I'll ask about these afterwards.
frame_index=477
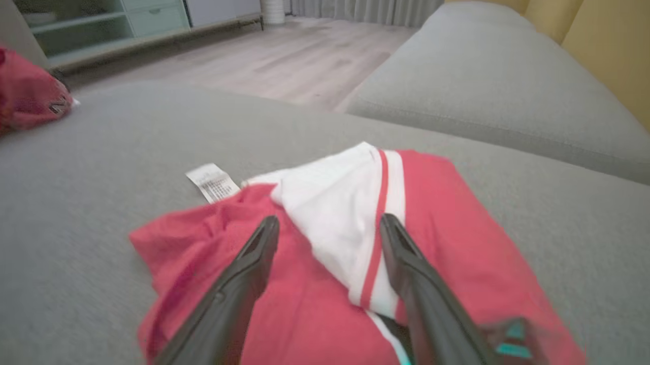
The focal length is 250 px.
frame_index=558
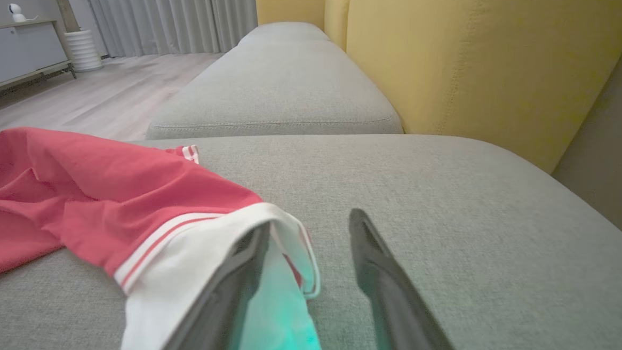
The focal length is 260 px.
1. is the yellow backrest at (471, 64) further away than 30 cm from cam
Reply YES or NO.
YES
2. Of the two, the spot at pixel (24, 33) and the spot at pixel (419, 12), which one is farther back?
the spot at pixel (24, 33)
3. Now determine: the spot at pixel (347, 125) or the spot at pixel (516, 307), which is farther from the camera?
the spot at pixel (347, 125)
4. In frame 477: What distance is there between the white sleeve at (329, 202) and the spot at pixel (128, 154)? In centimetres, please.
24.4 cm
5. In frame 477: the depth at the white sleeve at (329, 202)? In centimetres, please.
13.0 cm
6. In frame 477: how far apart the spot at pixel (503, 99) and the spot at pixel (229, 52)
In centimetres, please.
212.5 cm
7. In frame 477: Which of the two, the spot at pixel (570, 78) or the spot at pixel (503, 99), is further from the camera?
the spot at pixel (570, 78)
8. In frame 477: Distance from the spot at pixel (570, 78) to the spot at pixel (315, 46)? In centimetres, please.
203.3 cm
